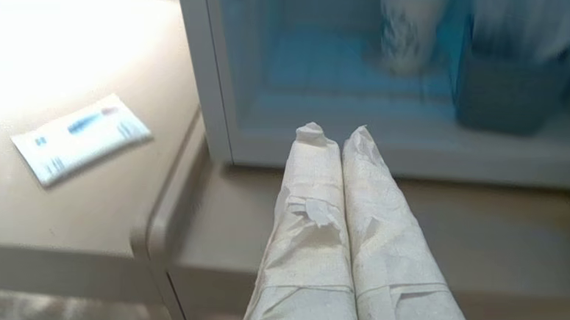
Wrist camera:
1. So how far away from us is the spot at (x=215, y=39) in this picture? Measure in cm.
38.2
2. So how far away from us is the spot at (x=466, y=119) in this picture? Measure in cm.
42.4
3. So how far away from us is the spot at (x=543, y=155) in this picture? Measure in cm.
41.0
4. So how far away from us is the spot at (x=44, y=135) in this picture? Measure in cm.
53.1
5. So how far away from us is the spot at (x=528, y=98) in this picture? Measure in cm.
39.1
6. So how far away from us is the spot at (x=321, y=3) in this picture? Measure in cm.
55.3
